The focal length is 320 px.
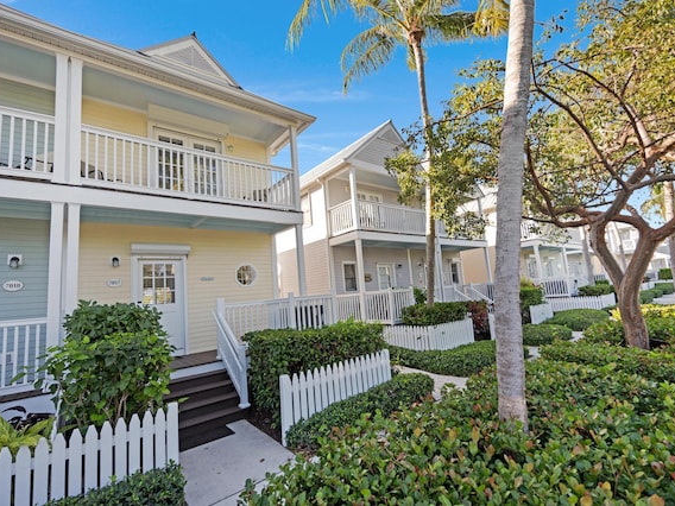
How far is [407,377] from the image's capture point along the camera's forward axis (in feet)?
19.7

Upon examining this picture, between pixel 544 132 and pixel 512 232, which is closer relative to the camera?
pixel 512 232

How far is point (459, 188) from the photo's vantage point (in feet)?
24.4

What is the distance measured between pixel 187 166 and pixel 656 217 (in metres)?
27.0

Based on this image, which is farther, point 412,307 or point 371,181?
point 371,181

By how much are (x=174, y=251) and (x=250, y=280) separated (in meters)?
2.18

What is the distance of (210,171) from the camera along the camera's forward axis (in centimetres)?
720

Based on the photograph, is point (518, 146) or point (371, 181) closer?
point (518, 146)

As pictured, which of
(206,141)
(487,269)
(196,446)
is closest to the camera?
(196,446)

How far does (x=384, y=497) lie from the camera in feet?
6.18

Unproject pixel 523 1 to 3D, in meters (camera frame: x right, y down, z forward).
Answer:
(1.77, -2.40, 3.13)

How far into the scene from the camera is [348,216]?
12294 millimetres

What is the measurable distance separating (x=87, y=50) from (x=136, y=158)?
2300mm

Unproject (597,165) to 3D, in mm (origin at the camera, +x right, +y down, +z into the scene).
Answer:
(5912, -1994, 7522)

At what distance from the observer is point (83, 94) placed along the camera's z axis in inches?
281

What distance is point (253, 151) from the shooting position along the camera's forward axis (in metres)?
9.70

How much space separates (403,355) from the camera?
348 inches

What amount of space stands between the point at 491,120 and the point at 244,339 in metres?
6.39

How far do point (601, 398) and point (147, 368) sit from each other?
465 centimetres

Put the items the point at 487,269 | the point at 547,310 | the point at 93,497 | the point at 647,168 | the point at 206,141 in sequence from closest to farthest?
the point at 93,497 < the point at 647,168 < the point at 206,141 < the point at 547,310 < the point at 487,269

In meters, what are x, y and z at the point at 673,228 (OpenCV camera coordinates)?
(5.90, -0.43, 5.84)

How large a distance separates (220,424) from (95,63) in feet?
22.8

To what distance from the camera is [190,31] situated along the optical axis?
921cm
